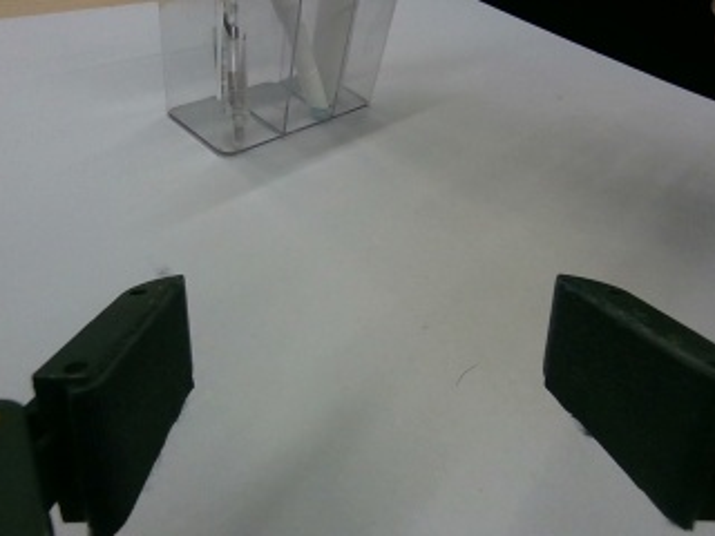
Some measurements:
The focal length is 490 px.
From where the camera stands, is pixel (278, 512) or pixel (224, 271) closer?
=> Pixel (278, 512)
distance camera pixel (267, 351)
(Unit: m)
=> 0.178 m
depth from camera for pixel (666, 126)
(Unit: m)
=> 0.416 m
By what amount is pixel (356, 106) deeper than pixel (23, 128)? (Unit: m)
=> 0.081 m
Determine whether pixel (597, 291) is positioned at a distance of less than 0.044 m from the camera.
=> No
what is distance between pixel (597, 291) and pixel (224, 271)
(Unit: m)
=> 0.149 m
